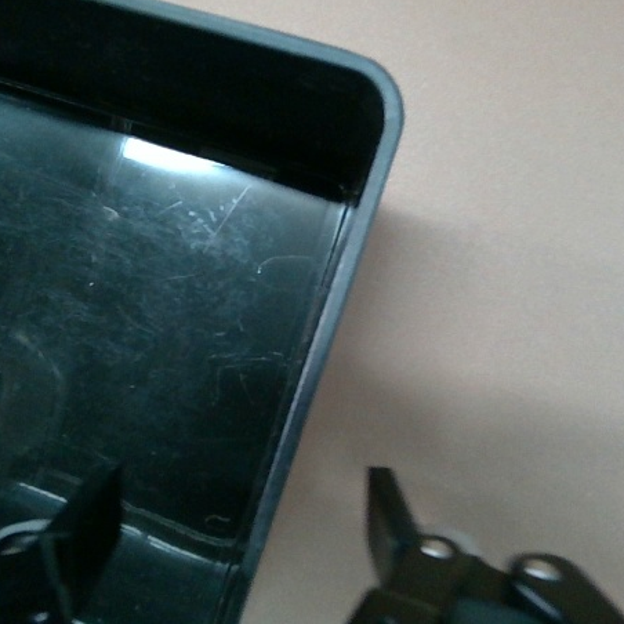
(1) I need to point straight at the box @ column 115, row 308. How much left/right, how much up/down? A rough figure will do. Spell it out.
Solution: Left: six centimetres, up: four centimetres
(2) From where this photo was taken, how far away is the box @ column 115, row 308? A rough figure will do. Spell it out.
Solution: Twenty-four centimetres
